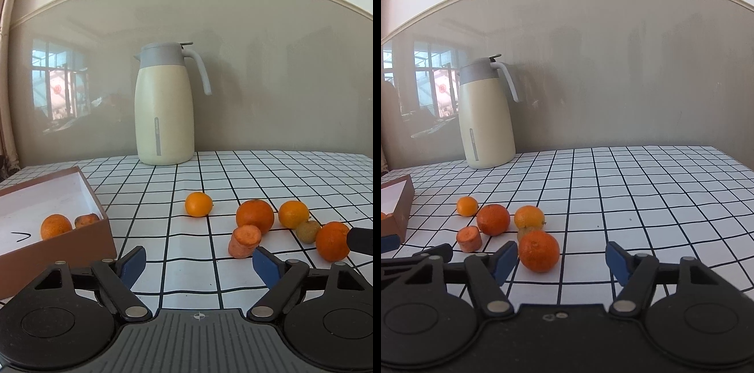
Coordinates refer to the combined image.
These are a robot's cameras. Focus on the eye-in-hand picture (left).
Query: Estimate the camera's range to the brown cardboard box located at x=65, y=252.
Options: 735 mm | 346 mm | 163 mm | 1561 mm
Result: 163 mm
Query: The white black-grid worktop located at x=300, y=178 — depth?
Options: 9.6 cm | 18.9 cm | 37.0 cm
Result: 37.0 cm
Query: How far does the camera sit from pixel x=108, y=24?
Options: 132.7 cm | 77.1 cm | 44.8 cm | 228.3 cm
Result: 44.8 cm
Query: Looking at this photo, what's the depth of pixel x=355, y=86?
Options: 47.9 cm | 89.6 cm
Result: 47.9 cm
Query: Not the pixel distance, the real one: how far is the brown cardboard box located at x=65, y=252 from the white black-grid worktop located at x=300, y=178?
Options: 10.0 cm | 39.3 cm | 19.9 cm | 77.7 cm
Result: 39.3 cm
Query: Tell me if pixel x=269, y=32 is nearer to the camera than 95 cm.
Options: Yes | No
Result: Yes
